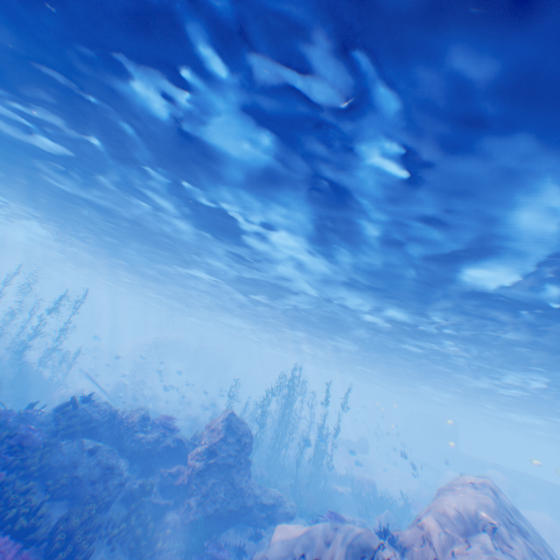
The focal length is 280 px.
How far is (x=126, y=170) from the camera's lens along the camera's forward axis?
12477 millimetres

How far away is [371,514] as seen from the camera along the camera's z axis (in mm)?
18375

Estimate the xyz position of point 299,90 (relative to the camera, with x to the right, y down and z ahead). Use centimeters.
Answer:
(47, -456, 674)

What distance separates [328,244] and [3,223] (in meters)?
36.4

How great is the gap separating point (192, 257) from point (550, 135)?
18.9 m

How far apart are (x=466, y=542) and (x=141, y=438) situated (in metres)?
11.9

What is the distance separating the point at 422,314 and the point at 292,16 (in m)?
15.3

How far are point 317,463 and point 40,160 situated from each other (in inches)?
1033

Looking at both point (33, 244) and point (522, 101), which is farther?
point (33, 244)

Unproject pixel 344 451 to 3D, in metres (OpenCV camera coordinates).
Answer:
(7.81, 20.77, 34.00)

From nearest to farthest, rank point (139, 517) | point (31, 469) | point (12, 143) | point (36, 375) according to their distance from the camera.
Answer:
point (31, 469)
point (139, 517)
point (12, 143)
point (36, 375)

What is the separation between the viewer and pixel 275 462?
2138 cm

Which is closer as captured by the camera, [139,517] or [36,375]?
[139,517]

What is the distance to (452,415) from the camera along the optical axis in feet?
186

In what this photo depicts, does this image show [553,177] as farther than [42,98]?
No

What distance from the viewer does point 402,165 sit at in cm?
772

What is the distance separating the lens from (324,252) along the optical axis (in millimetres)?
13461

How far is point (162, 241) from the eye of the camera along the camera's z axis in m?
19.4

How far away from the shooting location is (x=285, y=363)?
235 ft

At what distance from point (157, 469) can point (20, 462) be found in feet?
15.7

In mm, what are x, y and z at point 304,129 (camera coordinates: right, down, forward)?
(659, -4131, 7664)

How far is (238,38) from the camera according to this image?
20.2ft

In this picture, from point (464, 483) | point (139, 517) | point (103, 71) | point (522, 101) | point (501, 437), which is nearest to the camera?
point (522, 101)
